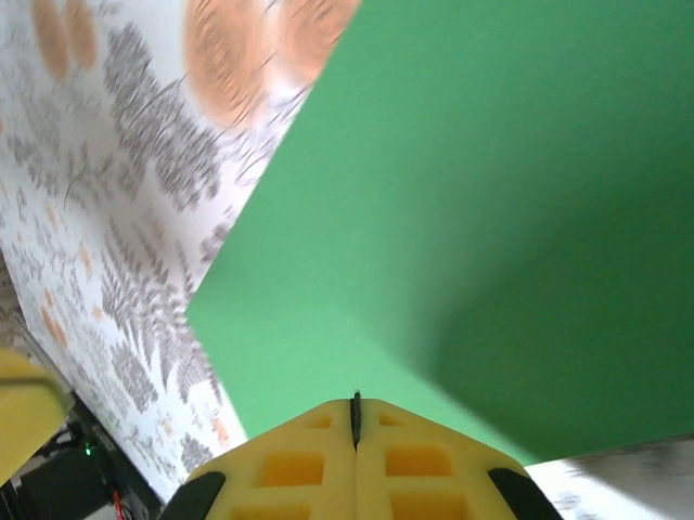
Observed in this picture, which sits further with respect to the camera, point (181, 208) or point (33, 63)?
point (33, 63)

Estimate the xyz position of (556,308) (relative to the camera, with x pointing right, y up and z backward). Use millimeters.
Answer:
(38, -9, -78)

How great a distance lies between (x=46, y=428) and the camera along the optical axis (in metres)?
0.133

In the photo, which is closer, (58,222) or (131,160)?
(131,160)

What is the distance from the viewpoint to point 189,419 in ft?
0.761

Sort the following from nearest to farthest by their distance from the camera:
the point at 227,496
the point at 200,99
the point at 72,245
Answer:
the point at 227,496
the point at 200,99
the point at 72,245

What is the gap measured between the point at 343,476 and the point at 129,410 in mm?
315

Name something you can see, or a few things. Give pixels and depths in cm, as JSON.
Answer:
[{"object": "paper", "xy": [466, 206], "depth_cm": 8.5}]

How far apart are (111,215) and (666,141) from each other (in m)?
0.234

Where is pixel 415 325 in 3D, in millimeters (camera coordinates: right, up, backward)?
(16, -16, -102)

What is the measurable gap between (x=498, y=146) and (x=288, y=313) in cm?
8.4

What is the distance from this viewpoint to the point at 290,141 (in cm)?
11.3

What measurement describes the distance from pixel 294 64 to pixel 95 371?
35.2 cm

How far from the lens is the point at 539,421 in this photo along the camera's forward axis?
3.44 inches

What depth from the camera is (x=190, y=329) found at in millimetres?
193

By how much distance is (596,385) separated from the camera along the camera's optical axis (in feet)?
0.254

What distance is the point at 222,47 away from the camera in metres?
0.121

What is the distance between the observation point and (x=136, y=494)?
34.7cm
